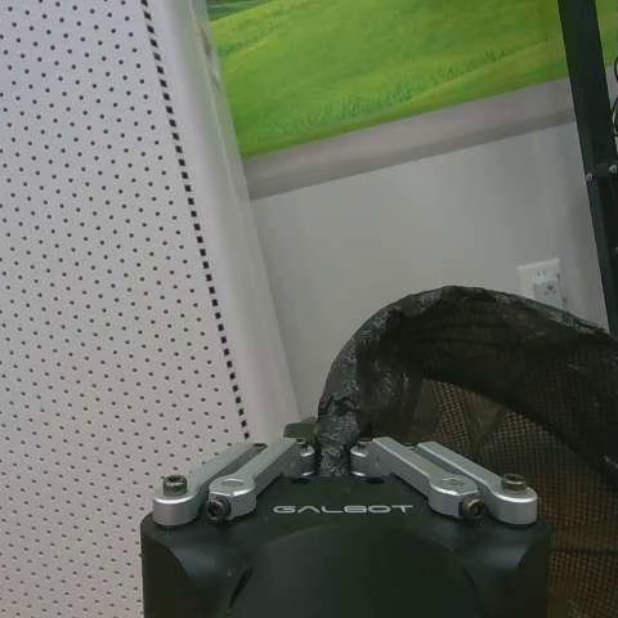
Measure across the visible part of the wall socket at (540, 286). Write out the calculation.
Physical size ≈ 8.1 cm
Endpoints: (520, 289), (562, 283)
Size in the image = √((562 − 520)² + (289 − 283)²) = 42 px
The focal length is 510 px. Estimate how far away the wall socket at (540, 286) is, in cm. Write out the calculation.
Depth = focal length × physical size / size in the image = 510 × 8.1 / 42 = 98.4 cm
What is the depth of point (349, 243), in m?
1.06
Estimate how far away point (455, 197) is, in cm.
102.6
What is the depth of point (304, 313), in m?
1.08
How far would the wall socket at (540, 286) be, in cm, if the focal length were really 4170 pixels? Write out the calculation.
Depth = focal length × physical size / size in the image = 4170 × 8.1 / 42 = 804.2 cm
